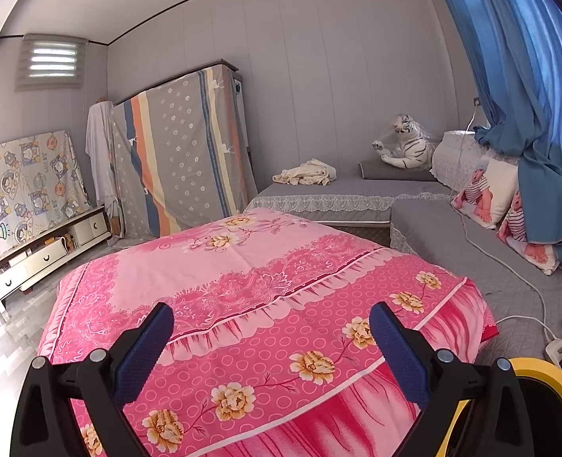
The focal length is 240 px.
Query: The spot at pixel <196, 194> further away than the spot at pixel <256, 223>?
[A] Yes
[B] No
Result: A
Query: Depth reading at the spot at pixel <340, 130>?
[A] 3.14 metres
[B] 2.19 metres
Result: B
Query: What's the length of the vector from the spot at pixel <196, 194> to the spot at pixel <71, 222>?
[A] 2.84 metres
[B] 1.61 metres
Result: B
